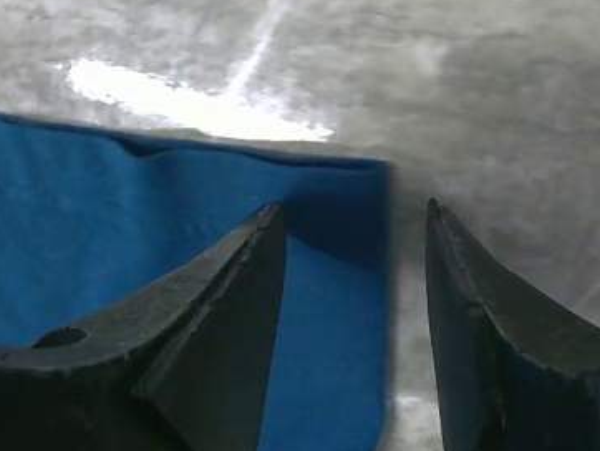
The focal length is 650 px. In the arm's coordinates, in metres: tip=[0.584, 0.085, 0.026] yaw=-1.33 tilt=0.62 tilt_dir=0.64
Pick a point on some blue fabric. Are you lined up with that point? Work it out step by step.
Blue fabric: pixel (4, 227)
Where the gripper would land, going straight down: (359, 209)
Gap right in the picture ≈ -0.108 m
Gap up in the picture ≈ -0.019 m
Picture right, in the arm's axes = (cos(yaw), sin(yaw)) = (cos(-1.33), sin(-1.33)) = (0.238, -0.971)
Picture up, in the arm's axes = (-sin(yaw), cos(yaw)) = (0.971, 0.238)
Move = gap right × picture right + gap up × picture up = -0.108 × (0.238, -0.971) + (-0.019) × (0.971, 0.238) = (-0.044, 0.100) m
Target = tip + move = (0.584, 0.085) + (-0.044, 0.100) = (0.540, 0.185) m
Distance to move = √((-0.044)² + 0.100²) = 0.109 m
Lined up (within 0.02 m)? 0.109 ≥ 0.02, so no
